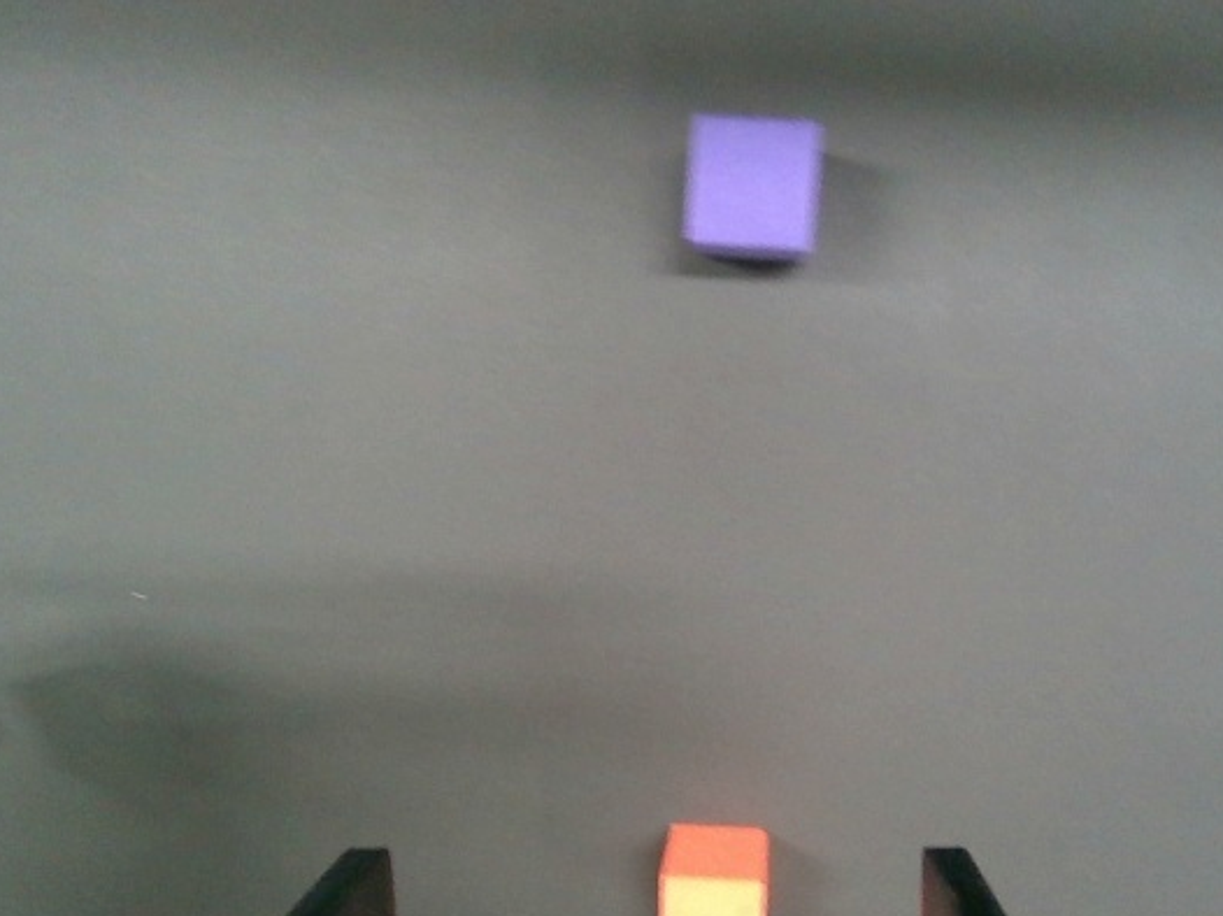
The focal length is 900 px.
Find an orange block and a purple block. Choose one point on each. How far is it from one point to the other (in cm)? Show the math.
Orange block: pixel (717, 898), depth: about 53.4 cm
Purple block: pixel (749, 184), depth: about 44.5 cm
Offset in the image plane: about 38.8 cm
Depth offset = 53.4 - 44.5 = 8.9 cm
Total distance = sqrt(offset in the image plane^2 + depth offset^2) = sqrt(38.8^2 + 8.9^2) = 39.8 cm
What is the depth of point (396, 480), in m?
0.551
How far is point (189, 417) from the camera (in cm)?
55.2
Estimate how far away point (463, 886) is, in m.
0.613
